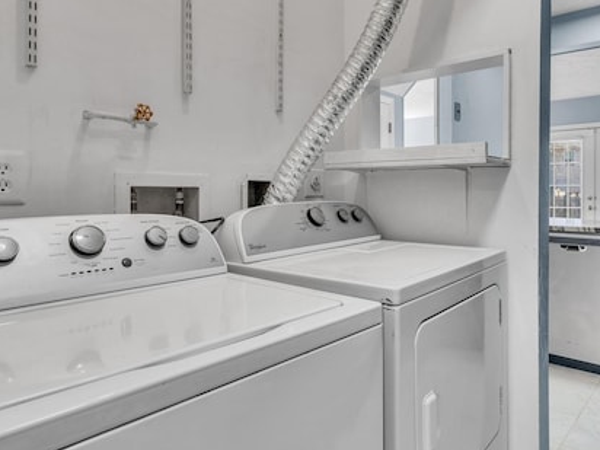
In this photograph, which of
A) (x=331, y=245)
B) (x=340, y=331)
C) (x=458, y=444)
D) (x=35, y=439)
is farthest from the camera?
(x=331, y=245)

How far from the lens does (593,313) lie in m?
2.52

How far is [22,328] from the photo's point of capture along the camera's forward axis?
786mm

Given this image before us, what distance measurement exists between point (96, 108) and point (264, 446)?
3.34ft

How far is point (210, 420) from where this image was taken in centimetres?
60

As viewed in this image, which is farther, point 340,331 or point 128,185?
point 128,185

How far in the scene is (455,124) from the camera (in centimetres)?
374

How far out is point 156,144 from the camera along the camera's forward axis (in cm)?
138

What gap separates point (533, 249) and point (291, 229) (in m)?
0.84

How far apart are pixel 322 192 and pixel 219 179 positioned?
57cm

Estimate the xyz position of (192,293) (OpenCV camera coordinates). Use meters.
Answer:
(-0.23, 0.15, 1.02)

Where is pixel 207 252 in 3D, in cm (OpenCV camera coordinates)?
(-25, 7, 123)

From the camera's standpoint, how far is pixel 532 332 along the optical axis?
1462 mm

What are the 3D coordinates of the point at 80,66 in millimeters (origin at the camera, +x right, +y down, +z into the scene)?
(-584, -432, 1214)

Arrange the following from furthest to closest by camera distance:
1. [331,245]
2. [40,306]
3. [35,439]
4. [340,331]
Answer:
[331,245] > [40,306] > [340,331] > [35,439]

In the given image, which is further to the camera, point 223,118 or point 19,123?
point 223,118

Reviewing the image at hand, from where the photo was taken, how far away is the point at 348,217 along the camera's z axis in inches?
67.5

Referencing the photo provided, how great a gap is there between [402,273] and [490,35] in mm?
1049

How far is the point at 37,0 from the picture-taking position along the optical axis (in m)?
1.13

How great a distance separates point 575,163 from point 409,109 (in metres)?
2.91

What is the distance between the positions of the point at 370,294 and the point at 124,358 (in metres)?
0.49

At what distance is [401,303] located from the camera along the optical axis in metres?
0.89

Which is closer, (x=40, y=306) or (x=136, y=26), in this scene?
(x=40, y=306)
